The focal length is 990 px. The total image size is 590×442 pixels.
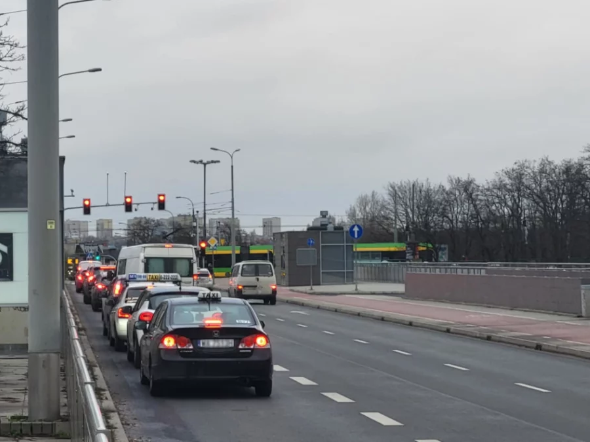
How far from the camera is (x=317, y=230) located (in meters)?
64.6

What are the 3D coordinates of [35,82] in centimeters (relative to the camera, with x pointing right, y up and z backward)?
(-291, 156, -1112)

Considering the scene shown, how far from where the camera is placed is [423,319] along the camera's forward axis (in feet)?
106

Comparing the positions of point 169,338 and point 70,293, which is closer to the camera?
point 169,338

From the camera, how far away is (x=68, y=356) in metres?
11.9

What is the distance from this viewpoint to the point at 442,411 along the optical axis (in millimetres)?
13374

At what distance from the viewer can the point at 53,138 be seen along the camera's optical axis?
1123 centimetres

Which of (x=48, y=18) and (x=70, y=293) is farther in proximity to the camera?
(x=70, y=293)

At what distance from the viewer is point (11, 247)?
63.6 ft

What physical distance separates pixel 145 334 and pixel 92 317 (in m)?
22.4

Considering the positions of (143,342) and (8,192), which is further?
(8,192)

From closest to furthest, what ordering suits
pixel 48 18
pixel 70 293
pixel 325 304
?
pixel 48 18 < pixel 325 304 < pixel 70 293

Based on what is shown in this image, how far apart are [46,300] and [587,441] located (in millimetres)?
6235

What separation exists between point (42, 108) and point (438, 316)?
981 inches

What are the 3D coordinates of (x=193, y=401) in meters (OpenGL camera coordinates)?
(-1.47, -2.61, -14.29)

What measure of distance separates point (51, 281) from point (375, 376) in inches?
315

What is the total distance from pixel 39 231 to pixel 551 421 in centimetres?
670

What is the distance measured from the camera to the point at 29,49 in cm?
1116

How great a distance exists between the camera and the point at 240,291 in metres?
45.7

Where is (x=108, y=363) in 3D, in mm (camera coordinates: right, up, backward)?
(-3767, -2888, -20052)

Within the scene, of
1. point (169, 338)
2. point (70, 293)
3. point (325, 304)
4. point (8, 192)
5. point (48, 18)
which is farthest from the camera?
point (70, 293)

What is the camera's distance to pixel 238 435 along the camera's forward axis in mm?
11396

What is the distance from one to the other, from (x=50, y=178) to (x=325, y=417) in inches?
184
